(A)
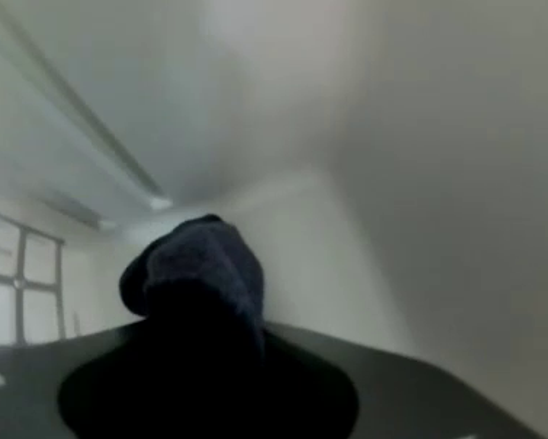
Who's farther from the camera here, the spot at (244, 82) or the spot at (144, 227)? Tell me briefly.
The spot at (144, 227) sits farther back.
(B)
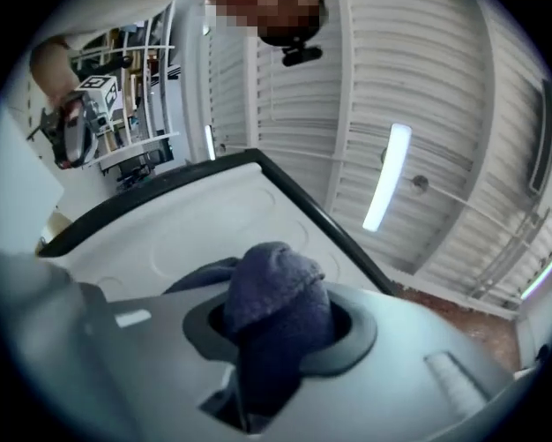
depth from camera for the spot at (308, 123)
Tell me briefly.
Approximately 154.1cm.
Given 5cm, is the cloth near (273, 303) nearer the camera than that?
no
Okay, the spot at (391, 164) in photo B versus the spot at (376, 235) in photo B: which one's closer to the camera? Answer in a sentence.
It looks like the spot at (391, 164) in photo B is nearer.
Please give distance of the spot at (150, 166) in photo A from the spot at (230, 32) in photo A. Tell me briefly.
It comes to 5.5cm.
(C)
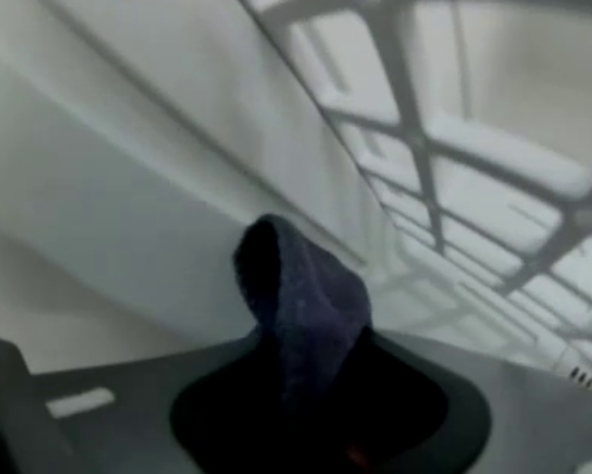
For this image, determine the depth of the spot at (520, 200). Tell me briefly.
I'd estimate 9.8cm.
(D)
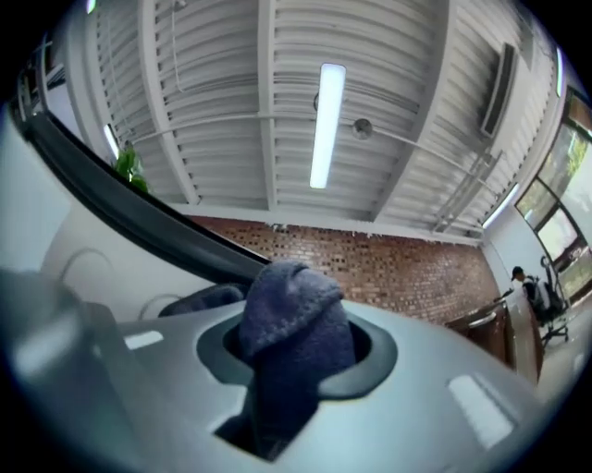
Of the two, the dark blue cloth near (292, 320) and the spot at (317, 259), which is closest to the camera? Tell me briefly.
Looks like the dark blue cloth near (292, 320).
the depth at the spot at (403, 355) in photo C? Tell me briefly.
7.7cm from the camera.
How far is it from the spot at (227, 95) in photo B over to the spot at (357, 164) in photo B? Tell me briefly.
I'd say 273.6cm.
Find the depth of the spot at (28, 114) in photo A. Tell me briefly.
Looks like 3.3cm.
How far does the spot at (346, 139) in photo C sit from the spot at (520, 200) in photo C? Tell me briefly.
Just about 11.7cm.
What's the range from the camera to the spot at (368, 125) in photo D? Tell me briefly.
97.1cm from the camera.
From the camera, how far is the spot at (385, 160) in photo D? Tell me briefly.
That's 154.3cm.
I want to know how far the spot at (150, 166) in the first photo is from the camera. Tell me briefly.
Roughly 7.3cm.
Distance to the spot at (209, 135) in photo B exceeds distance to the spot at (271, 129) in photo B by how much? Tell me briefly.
34.0cm, approximately.
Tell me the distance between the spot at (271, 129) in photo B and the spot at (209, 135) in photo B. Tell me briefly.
It's about 134.3cm.
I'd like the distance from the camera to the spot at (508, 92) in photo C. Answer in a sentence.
The camera is 10.6cm from the spot at (508, 92) in photo C.
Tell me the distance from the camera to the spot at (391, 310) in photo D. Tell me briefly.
128.4cm, roughly.
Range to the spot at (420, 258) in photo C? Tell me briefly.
13.8cm from the camera.
